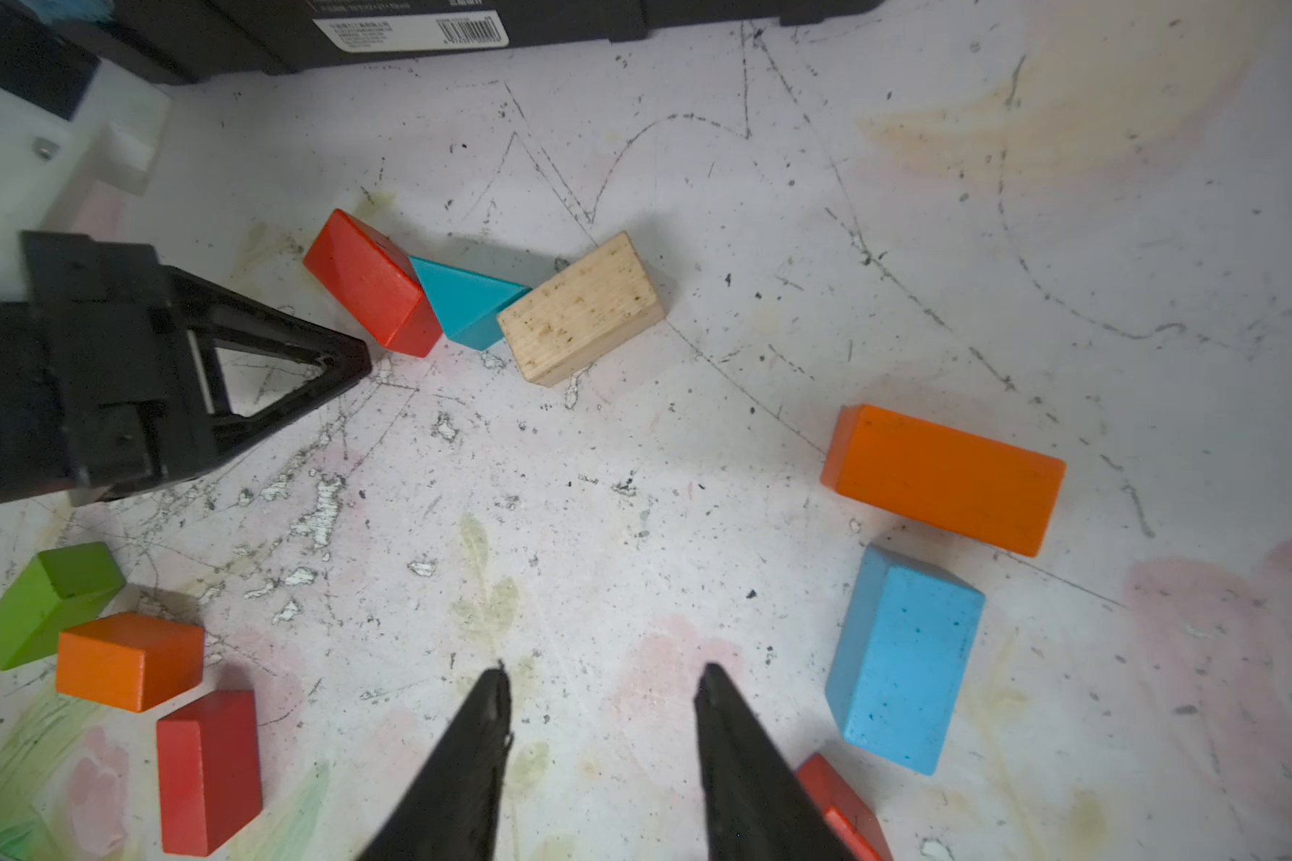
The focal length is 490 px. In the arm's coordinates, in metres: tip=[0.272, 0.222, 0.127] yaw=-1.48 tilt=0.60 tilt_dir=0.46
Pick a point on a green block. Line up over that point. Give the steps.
Green block: pixel (69, 582)
Where the gripper would land: (662, 575)
Offset right in the image ≈ -0.312 m
Offset up in the image ≈ -0.016 m
Image right, in the arm's axes = (cos(yaw), sin(yaw)) = (cos(-1.48), sin(-1.48)) = (0.091, -0.996)
Image up, in the arm's axes = (-sin(yaw), cos(yaw)) = (0.996, 0.091)
Move = offset right · image right + offset up · image up = -0.312 · (0.091, -0.996) + (-0.016) · (0.996, 0.091) = (-0.044, 0.309) m
Goal = tip + move = (0.272, 0.222) + (-0.044, 0.309) = (0.228, 0.531) m
Distance to move = √((-0.044)² + 0.309²) = 0.312 m
Lined up before the move (within 0.02 m)? 0.312 ≥ 0.02, so no
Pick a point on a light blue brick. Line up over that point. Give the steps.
Light blue brick: pixel (913, 609)
Where the gripper would land: (662, 575)
Offset right in the image ≈ 0.084 m
Offset up in the image ≈ -0.001 m
Image right, in the arm's axes = (cos(yaw), sin(yaw)) = (cos(-1.48), sin(-1.48)) = (0.091, -0.996)
Image up, in the arm's axes = (-sin(yaw), cos(yaw)) = (0.996, 0.091)
Move = offset right · image right + offset up · image up = 0.084 · (0.091, -0.996) + (-0.001) · (0.996, 0.091) = (0.007, -0.084) m
Goal = tip + move = (0.272, 0.222) + (0.007, -0.084) = (0.279, 0.138) m
Distance to move = √(0.007² + (-0.084)²) = 0.084 m
Lined up before the move (within 0.02 m)? 0.084 ≥ 0.02, so no
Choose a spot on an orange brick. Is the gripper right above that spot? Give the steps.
Orange brick: pixel (951, 479)
Where the gripper would land: (662, 575)
Offset right in the image ≈ 0.096 m
Offset up in the image ≈ 0.038 m
Image right, in the arm's axes = (cos(yaw), sin(yaw)) = (cos(-1.48), sin(-1.48)) = (0.091, -0.996)
Image up, in the arm's axes = (-sin(yaw), cos(yaw)) = (0.996, 0.091)
Move = offset right · image right + offset up · image up = 0.096 · (0.091, -0.996) + 0.038 · (0.996, 0.091) = (0.047, -0.092) m
Goal = tip + move = (0.272, 0.222) + (0.047, -0.092) = (0.319, 0.130) m
Distance to move = √(0.047² + (-0.092)²) = 0.103 m
Lined up (within 0.02 m)? 0.103 ≥ 0.02, so no
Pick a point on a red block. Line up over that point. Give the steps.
Red block: pixel (208, 747)
Where the gripper would land: (662, 575)
Offset right in the image ≈ -0.211 m
Offset up in the image ≈ -0.082 m
Image right, in the arm's axes = (cos(yaw), sin(yaw)) = (cos(-1.48), sin(-1.48)) = (0.091, -0.996)
Image up, in the arm's axes = (-sin(yaw), cos(yaw)) = (0.996, 0.091)
Move = offset right · image right + offset up · image up = -0.211 · (0.091, -0.996) + (-0.082) · (0.996, 0.091) = (-0.101, 0.203) m
Goal = tip + move = (0.272, 0.222) + (-0.101, 0.203) = (0.171, 0.425) m
Distance to move = √((-0.101)² + 0.203²) = 0.227 m
Lined up before the move (within 0.02 m)? 0.227 ≥ 0.02, so no
